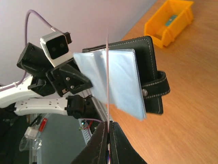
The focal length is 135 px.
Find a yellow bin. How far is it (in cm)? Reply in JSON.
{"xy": [157, 32], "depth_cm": 60.6}
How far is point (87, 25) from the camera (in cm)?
71.0
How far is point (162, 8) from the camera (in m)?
0.559
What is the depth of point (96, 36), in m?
0.768
